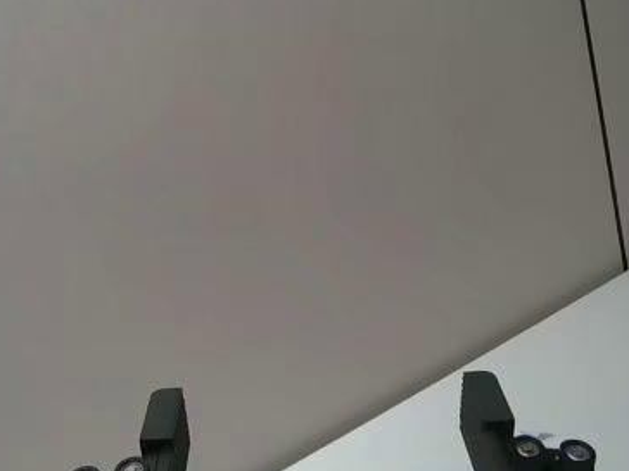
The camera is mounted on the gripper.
The z-distance from the camera to the wall located at [253, 30] is 39 centimeters.
distance from point [327, 235] to the wall located at [253, 30] is roughly 14 centimeters
Comparing how far point [33, 75] and point [398, 45] are from the camera, the nearer is point [33, 75].
The depth at point [64, 375] is 39 centimeters.
Point [424, 356] is at a depth of 52 centimeters.
